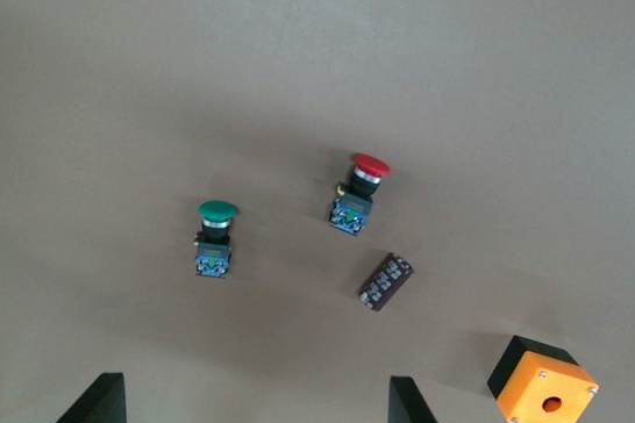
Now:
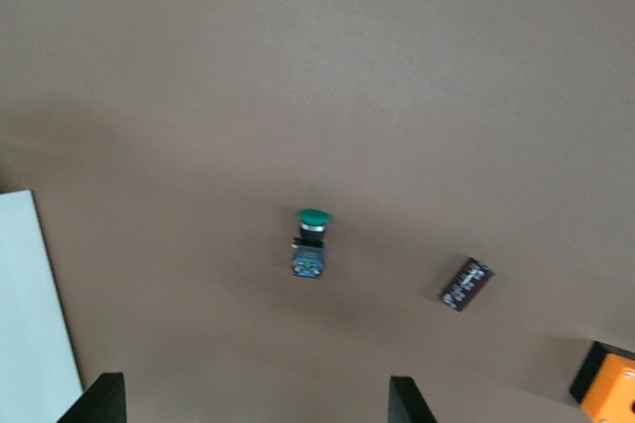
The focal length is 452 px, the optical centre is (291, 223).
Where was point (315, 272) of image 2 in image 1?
[220, 271]
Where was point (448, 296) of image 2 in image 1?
[364, 295]
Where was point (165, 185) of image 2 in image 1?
[47, 172]
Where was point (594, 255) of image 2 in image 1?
[519, 250]
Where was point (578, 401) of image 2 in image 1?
[495, 396]
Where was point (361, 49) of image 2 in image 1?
[265, 16]
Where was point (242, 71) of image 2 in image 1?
[126, 39]
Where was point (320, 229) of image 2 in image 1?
[224, 225]
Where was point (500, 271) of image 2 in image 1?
[421, 267]
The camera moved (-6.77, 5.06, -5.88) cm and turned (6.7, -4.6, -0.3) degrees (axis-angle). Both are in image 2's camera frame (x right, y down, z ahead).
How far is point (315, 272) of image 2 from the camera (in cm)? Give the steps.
Match in image 1: (220, 271)
Lens distortion: small
Without the rotation = (220, 271) rotated by (-6.7, 4.6, 0.3) degrees = (255, 324)
Shift in x = 255 - 315 = -60 px
Pixels from centre = 255 - 291 = -36 px
Depth = (focal length * move right - pixels from centre * move ahead) / shift = (452 * (-6.77) - (-36) * (-5.88)) / (-60) = (-3060.04 - 211.68) / (-60) = -3271.72 / (-60) = 54.5 cm
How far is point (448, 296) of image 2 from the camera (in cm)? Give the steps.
Match in image 1: (364, 295)
Lens distortion: small
Without the rotation = (364, 295) rotated by (-6.7, 4.6, 0.3) degrees = (404, 353)
Shift in y = 353 - 296 = 57 px
Pixels from centre = 353 - 223 = 130 px
Depth = (focal length * move down - pixels from centre * move ahead) / shift = (452 * 5.06 - 130 * (-5.88)) / 57 = (2287.12 - (-764.4)) / 57 = 3051.52 / 57 = 53.5 cm
